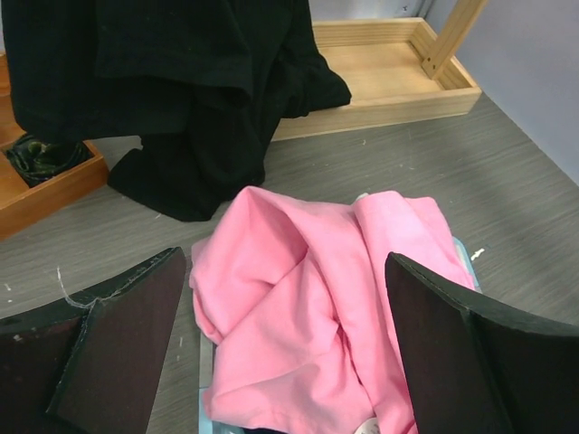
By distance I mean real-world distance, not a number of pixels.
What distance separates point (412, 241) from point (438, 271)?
31 millimetres

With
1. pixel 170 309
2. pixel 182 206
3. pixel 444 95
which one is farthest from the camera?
pixel 444 95

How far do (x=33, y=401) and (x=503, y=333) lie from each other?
9.0 cm

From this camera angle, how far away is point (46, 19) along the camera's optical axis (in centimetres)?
21.3

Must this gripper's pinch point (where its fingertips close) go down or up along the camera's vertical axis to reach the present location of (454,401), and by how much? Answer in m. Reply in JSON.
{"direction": "down", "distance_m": 0.029}

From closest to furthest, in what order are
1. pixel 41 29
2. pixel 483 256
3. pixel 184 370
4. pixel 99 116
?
1. pixel 41 29
2. pixel 99 116
3. pixel 184 370
4. pixel 483 256

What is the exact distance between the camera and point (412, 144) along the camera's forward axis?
2.009ft

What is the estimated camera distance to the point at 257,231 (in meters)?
0.320

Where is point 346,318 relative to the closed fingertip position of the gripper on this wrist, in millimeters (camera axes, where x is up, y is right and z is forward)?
(-62, 47, 131)

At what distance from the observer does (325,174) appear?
0.548 metres

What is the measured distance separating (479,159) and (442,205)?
142 millimetres

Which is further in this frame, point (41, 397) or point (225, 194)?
point (225, 194)

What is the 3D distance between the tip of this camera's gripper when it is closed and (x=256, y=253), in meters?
0.169

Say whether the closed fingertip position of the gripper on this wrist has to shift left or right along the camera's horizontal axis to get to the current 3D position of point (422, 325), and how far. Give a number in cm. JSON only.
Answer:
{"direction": "right", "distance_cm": 4.3}

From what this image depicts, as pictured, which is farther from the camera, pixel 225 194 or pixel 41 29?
pixel 225 194

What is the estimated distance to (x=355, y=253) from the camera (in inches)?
11.16

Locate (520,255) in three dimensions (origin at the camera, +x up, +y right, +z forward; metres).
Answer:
(-0.055, 0.344, 0.523)

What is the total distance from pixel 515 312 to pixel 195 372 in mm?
358

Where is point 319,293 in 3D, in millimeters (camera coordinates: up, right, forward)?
(-59, 24, 280)

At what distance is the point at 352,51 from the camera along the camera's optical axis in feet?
2.365

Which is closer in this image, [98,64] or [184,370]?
[98,64]

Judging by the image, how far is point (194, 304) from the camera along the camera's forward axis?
1.029 feet

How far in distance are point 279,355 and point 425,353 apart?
0.189 metres

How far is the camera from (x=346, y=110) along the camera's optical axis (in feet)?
1.844

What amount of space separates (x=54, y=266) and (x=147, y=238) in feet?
0.355

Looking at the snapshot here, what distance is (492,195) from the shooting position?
57.8 centimetres

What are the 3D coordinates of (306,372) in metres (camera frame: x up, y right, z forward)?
(-0.120, 0.013, 0.277)
